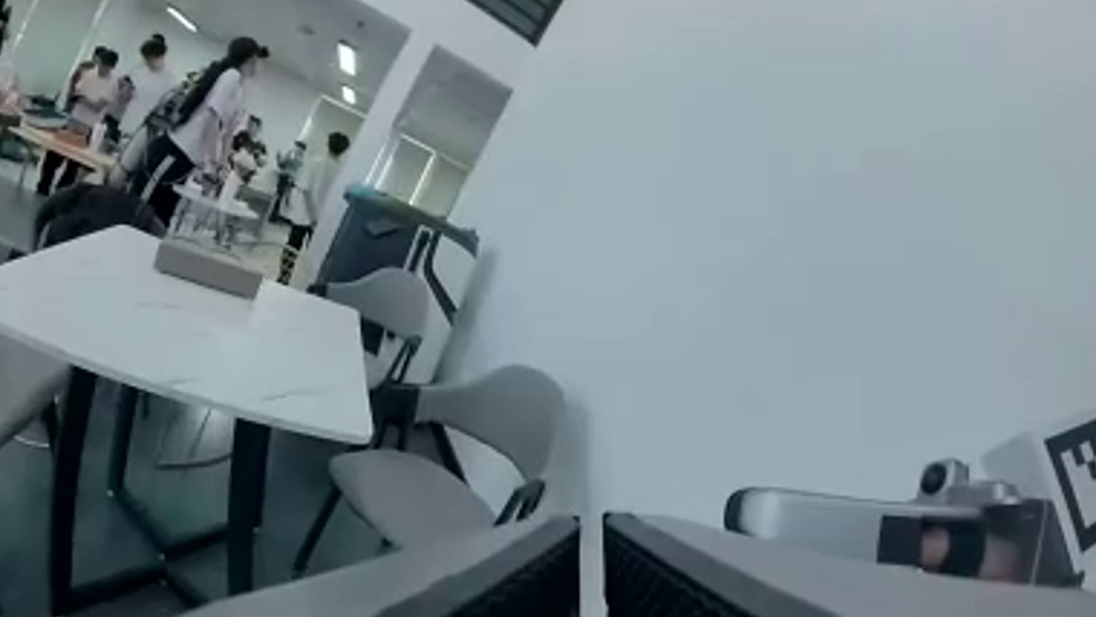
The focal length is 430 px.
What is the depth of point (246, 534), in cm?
66.2
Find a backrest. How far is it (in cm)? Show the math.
Position in the image: (509, 407)
Endpoints: (480, 436), (517, 368)
Size in the image = √((517 − 480)² + (436 − 368)²) = 77 px
Actual size ≈ 23.0 cm
Depth = focal length × actual size / size in the image = 430 × 23.0 / 77 = 128.4 cm
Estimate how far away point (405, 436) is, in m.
1.190
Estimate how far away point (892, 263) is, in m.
0.780
